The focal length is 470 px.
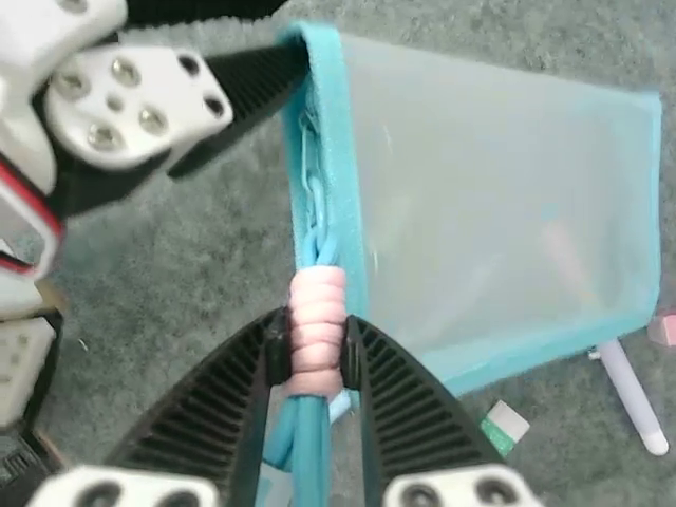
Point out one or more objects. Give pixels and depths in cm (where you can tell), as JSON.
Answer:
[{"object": "white pen", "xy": [633, 406], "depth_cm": 26.3}, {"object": "pouch", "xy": [475, 190], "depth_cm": 24.0}, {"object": "green-and-white eraser", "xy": [502, 424], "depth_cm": 25.3}, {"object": "pink eraser", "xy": [664, 329]}]

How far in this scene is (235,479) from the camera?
79 mm

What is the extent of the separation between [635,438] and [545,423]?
54mm

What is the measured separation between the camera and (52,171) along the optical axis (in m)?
0.101

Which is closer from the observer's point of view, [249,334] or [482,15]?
[249,334]

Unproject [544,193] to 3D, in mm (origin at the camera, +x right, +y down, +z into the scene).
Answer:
(104, -32, 255)

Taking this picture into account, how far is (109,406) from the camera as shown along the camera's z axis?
24.9 cm

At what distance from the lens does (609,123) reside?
0.885 feet

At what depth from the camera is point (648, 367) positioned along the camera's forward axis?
27.2cm

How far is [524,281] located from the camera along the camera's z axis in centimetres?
24.8

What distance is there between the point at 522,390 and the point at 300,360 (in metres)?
0.188

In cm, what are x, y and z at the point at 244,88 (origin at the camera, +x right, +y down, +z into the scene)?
(-2.9, -4.6, 13.3)

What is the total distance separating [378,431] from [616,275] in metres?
0.227

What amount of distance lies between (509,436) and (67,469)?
23.1 centimetres

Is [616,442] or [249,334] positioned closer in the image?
[249,334]

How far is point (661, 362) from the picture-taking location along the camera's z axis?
0.273 metres

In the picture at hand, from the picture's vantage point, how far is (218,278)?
25.4cm
